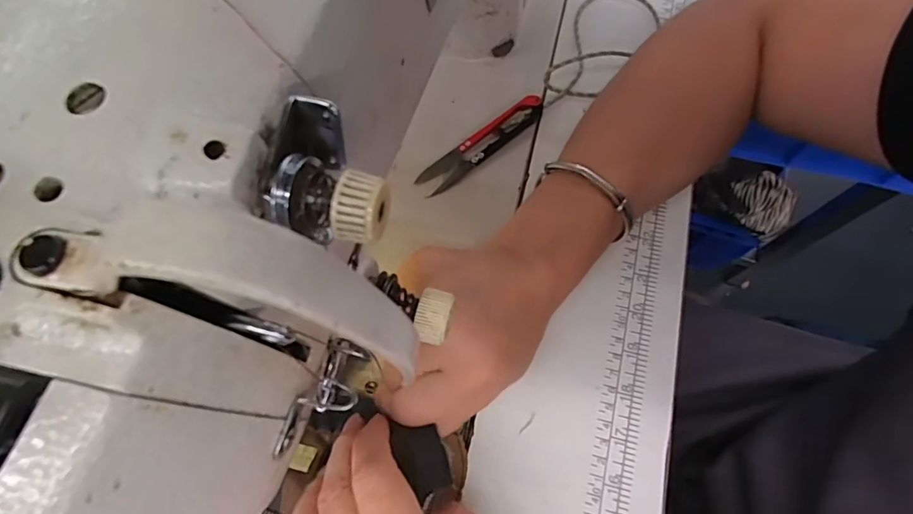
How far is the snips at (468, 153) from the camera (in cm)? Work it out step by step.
Endpoints: (418, 185), (540, 96)
Actual span ~ 10.7 cm
Span in pixels = sqrt((540 - 418)**2 + (185 - 96)**2) = 151 px
Focal length ~ 490 px
Depth = focal length * actual span / span in pixels = 490 * 10.7 / 151 = 34.7 cm
